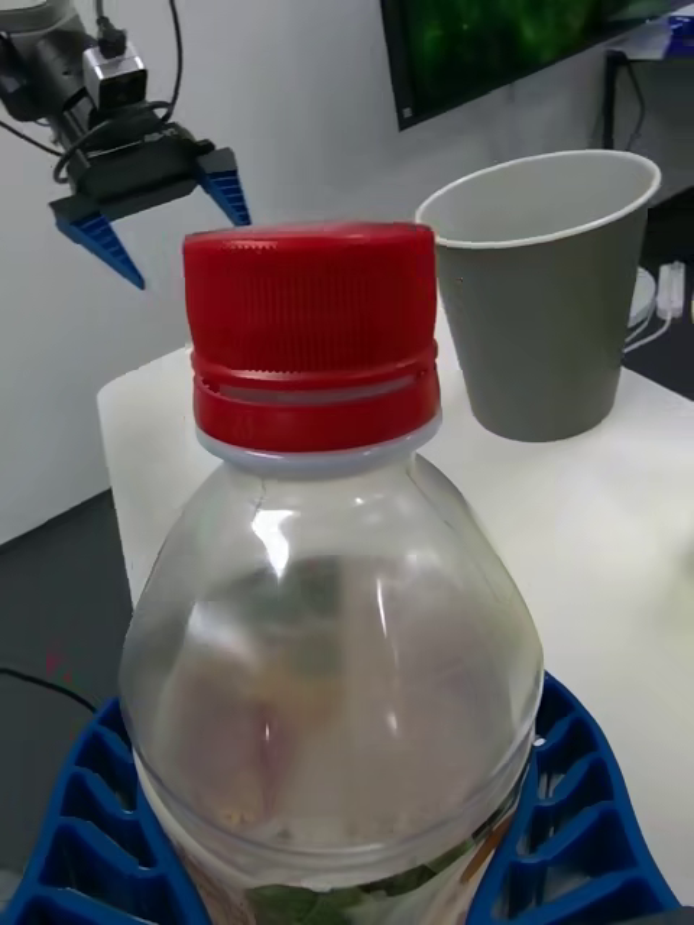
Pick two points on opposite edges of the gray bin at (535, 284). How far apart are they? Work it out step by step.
Actual span ≈ 27.8 cm
Edge pixels: (528, 160), (603, 418)
Span in the image = sqrt((603 - 528)^2 + (418 - 160)^2) = 269 px
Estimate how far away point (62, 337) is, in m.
1.699
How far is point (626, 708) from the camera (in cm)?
38.8
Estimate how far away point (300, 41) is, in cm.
158.1
